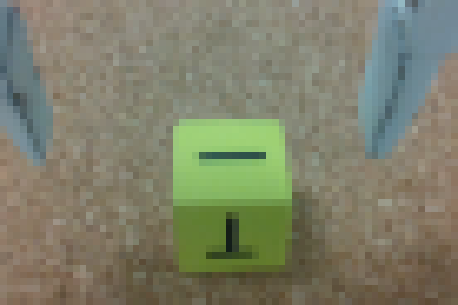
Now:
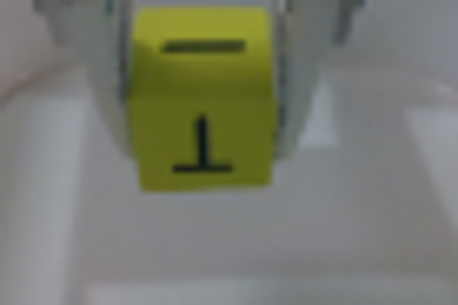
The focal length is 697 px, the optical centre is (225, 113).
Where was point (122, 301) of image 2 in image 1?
out of view
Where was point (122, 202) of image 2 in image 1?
out of view
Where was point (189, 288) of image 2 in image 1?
out of view
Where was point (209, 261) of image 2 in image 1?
out of view
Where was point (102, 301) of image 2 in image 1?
out of view
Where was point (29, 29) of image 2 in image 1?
out of view
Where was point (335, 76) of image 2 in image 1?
out of view
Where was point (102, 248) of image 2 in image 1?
out of view
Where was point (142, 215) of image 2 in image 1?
out of view
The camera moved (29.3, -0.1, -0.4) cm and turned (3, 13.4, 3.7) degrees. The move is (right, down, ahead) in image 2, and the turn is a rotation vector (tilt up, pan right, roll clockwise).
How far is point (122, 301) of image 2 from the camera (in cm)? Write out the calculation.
Same point in image 1: out of view, so can't triangulate
Depth by eye ≈ 26.4 cm
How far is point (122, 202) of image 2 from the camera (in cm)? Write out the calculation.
Same point in image 1: out of view, so can't triangulate
Depth by eye ≈ 30.4 cm
